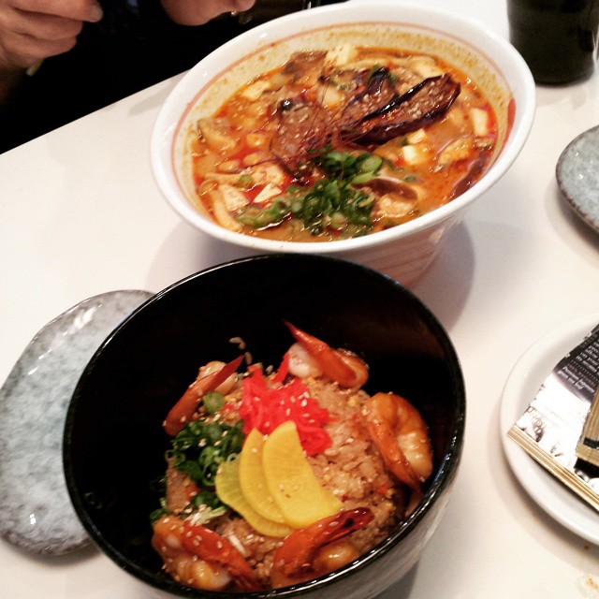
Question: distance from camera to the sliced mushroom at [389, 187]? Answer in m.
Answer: Approx. 0.498 metres.

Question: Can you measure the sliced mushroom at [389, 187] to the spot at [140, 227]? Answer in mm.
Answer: Approx. 178 millimetres.

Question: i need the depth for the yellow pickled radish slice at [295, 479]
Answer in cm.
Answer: Approx. 38.0 centimetres.

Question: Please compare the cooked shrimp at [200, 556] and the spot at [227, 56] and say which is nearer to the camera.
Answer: The cooked shrimp at [200, 556].

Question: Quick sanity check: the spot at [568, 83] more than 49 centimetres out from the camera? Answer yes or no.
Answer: Yes.

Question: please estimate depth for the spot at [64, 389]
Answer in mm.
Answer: Approx. 480 millimetres.

